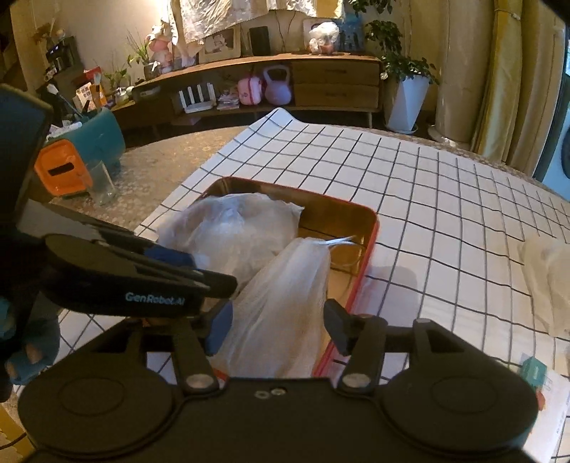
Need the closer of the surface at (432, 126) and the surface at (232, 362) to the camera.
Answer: the surface at (232, 362)
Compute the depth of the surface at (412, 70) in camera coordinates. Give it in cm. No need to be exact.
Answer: around 115cm
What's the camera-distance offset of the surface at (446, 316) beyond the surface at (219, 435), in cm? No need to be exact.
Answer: around 18cm
